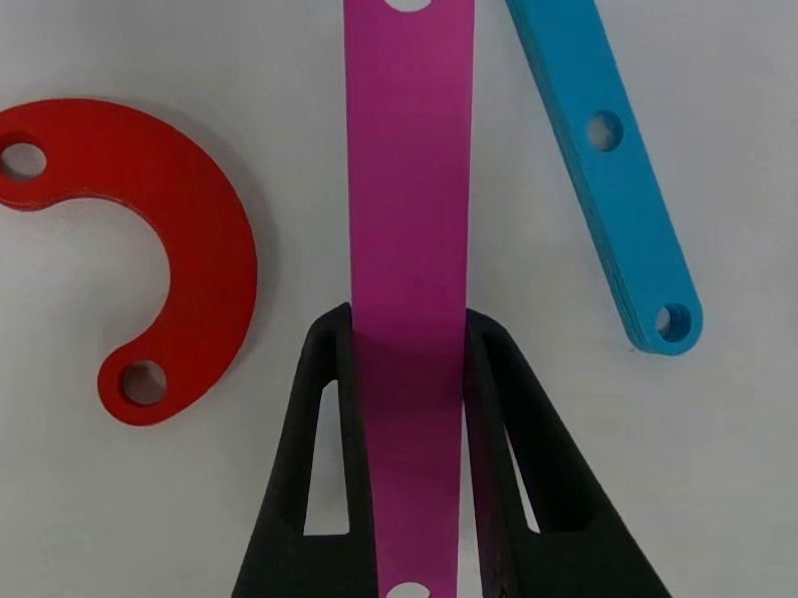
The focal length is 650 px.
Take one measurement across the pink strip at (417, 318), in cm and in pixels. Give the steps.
Actual size ≈ 1.9 cm
Opposite edges: (352, 318), (464, 318)
Size in the image = 464 - 352 = 112 px
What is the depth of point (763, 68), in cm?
17.1
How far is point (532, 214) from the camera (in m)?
0.16
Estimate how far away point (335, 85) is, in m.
0.15
